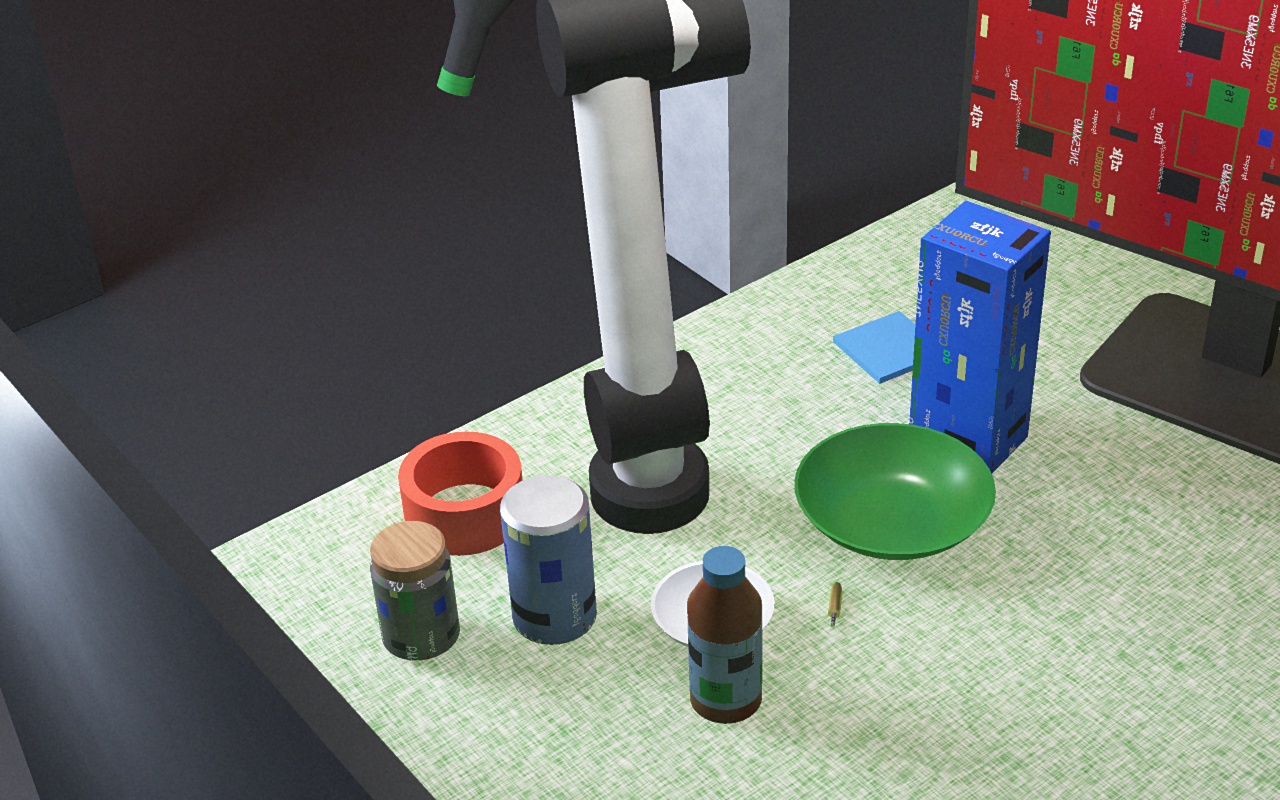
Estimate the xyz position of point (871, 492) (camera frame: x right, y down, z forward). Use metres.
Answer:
(0.192, 0.077, 1.595)

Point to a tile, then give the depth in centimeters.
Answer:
[881, 346], 174.7 centimeters

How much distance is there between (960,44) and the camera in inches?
143.86

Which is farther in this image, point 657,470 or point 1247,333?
point 1247,333

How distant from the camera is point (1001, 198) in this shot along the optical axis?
1.742 meters

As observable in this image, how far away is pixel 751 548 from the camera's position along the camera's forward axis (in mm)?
1553

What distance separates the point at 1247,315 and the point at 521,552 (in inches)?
26.90

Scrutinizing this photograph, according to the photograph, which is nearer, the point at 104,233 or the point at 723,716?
the point at 723,716

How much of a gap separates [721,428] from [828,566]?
0.640 ft

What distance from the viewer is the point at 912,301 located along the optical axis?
5.945ft

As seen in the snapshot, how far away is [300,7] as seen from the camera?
12.736 ft

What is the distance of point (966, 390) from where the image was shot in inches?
61.84

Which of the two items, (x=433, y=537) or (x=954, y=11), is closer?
(x=433, y=537)

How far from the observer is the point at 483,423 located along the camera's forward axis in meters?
1.693

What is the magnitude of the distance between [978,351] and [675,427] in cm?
25.2

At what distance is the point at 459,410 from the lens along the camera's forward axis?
2834 millimetres

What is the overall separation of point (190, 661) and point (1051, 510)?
2.754 feet

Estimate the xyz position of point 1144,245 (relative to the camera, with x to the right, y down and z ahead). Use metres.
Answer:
(0.440, -0.135, 1.673)
